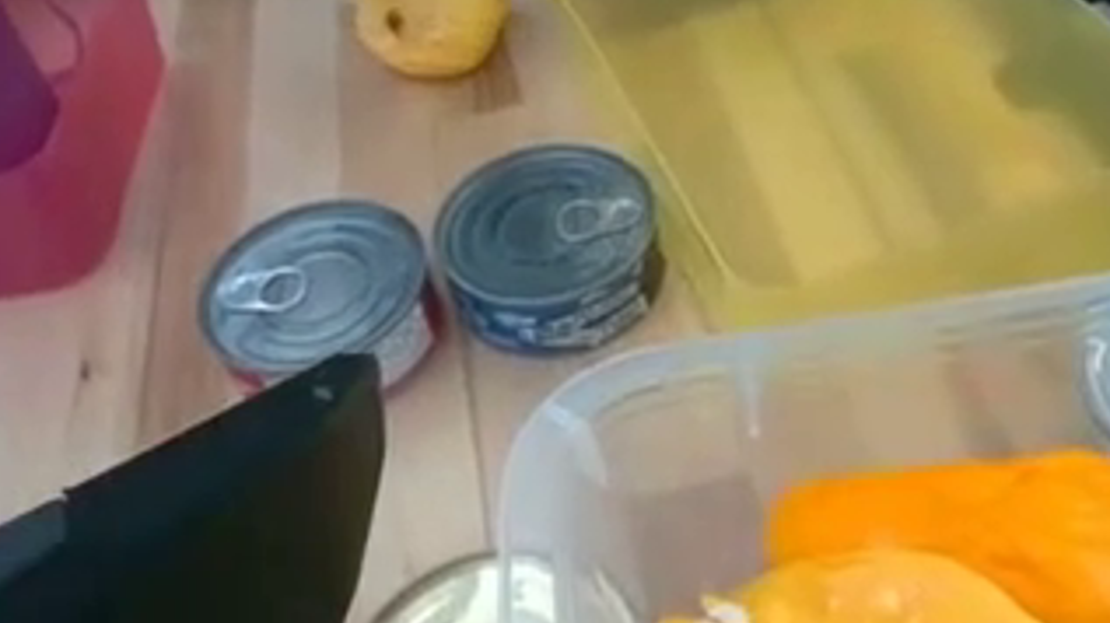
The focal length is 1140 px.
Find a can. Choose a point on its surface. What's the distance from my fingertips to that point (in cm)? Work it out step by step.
Where the fingertips would meet: at (792, 402), depth ≈ 11.0 cm
Can: at (551, 257), depth ≈ 42.4 cm
Forward = object depth - fingertip depth = 42.4 - 11.0 = 31.4 cm
Right of the fingertips ≈ -6.1 cm
Down from the fingertips ≈ 0.1 cm
Straight-line distance = √(forward² + right² + down²) = √(31.4² + (-6.1)² + 0.1²) = 32.0 cm
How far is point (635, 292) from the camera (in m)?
0.425
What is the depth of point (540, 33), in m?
0.582
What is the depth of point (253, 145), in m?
0.536
